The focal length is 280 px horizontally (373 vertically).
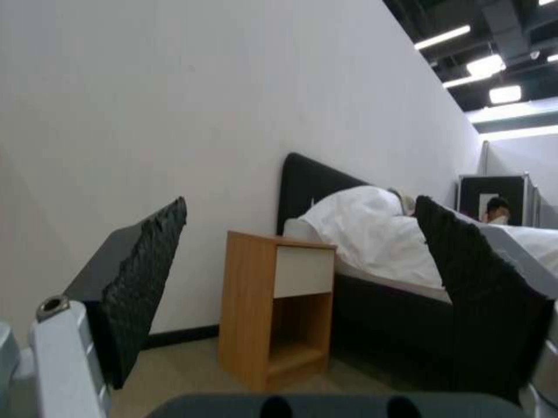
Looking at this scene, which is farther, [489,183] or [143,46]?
[489,183]

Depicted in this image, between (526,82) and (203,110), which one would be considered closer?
(203,110)

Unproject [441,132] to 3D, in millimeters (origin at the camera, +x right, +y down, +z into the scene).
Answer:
(1775, -631, 3090)

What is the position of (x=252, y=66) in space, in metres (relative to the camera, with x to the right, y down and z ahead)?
(-0.141, -0.561, 1.486)

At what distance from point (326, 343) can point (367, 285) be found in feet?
0.87

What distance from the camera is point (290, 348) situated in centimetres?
122.0

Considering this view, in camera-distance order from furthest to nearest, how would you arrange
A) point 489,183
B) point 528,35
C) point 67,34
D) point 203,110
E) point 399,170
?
point 528,35
point 489,183
point 399,170
point 203,110
point 67,34

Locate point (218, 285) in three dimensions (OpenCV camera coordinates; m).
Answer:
(-0.307, 0.291, 1.422)

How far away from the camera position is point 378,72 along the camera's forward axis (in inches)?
88.43

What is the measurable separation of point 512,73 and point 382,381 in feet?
17.81

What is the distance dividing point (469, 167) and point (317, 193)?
119.03 inches

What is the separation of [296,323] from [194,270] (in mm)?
515

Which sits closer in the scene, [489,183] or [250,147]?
[250,147]

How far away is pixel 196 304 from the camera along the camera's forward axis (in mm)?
1352

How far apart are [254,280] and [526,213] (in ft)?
10.58

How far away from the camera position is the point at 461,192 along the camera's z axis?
10.847 ft

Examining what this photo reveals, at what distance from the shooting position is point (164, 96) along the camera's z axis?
1194mm

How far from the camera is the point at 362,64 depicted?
2.11 m

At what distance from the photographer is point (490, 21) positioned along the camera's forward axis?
3.83 m

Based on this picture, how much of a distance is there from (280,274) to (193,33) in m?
0.90

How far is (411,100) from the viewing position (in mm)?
2627

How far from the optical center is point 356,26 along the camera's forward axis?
2052 millimetres

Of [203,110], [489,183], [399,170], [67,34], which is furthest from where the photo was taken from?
[489,183]
